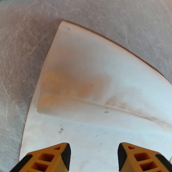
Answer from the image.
Does the white cloth at <101, 84> fall at a range of less than 300 mm from the camera? True or false?
Answer:
true
Q: distance between point <153, 116> and point <31, 82>?
Answer:
215 mm
Need the closer of point <149, 29> and point <36, 102> to the camera.
Answer:
point <36, 102>
Depth reading at point <153, 116>?
Answer:
183 mm
Check if point <50, 103> is closer to camera than point <97, 151>. True or false?
Answer:
true
Depth to point <23, 133>, please.
Answer:
129 mm
What's the camera depth reading for point <31, 82>?
Answer:
127 mm
